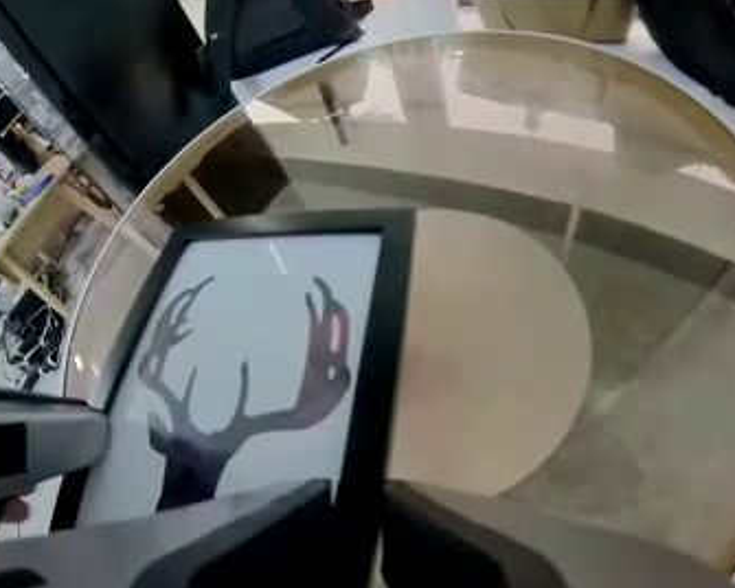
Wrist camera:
(1) I'm trying to figure out if the point at (x=332, y=371) or the point at (x=80, y=264) is closer to the camera. Which? Use a full sentence.
Solution: Comparing how far the point at (x=332, y=371) and the point at (x=80, y=264) are from the camera, the nearer is the point at (x=332, y=371).
(2) Between the point at (x=288, y=356) and the point at (x=281, y=253), what's closest to the camera? Use a full sentence.
Solution: Looking at the point at (x=288, y=356) and the point at (x=281, y=253), the camera sits closer to the point at (x=288, y=356).
(3) What's the spatial distance between the point at (x=288, y=356) and the point at (x=80, y=264), in inches? Roughly is fine. Use a full sentence.
Solution: In the real scene, the point at (x=288, y=356) and the point at (x=80, y=264) are separated by 71 inches, point to point.
(4) Is the point at (x=479, y=38) located more distant from the camera compared to the point at (x=424, y=75)? Answer yes or no.
Solution: no
